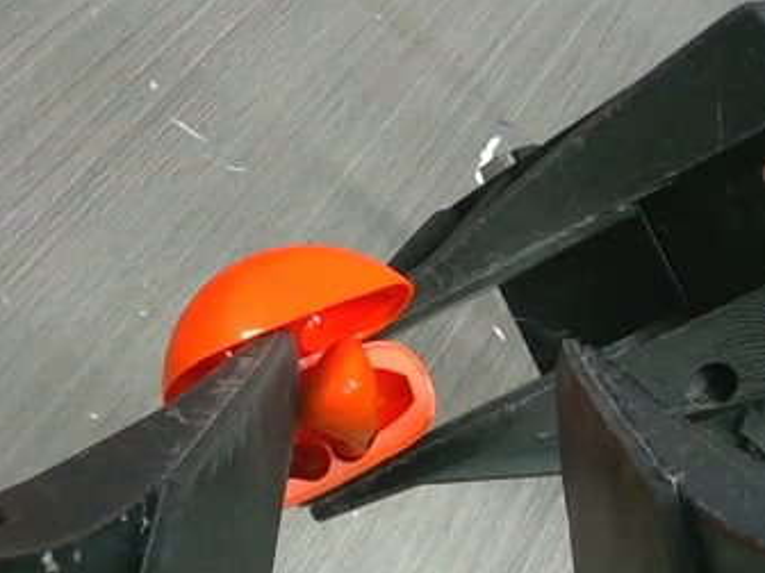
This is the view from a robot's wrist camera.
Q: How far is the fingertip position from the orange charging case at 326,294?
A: 19 mm
